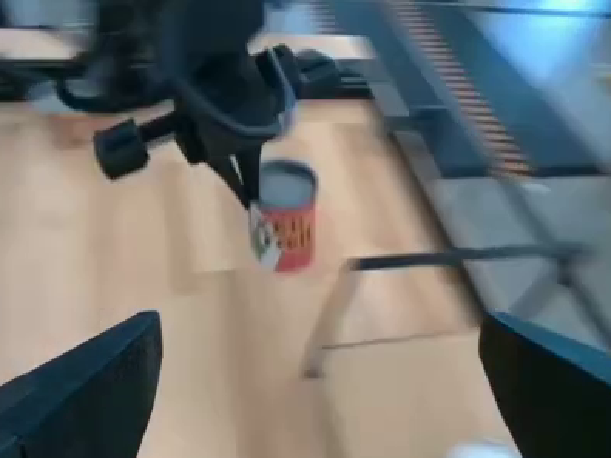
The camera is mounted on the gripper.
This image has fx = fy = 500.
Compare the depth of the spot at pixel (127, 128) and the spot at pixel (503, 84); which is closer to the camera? The spot at pixel (127, 128).
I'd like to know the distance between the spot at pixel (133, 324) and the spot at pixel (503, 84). 2905 mm.
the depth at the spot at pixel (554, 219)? 2051 mm.
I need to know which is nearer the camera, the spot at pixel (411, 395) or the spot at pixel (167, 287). The spot at pixel (411, 395).
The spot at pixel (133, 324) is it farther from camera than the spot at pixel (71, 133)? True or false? False.
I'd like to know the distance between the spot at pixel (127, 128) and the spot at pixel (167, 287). 222 mm.
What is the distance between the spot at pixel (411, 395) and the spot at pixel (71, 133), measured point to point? 516 mm.
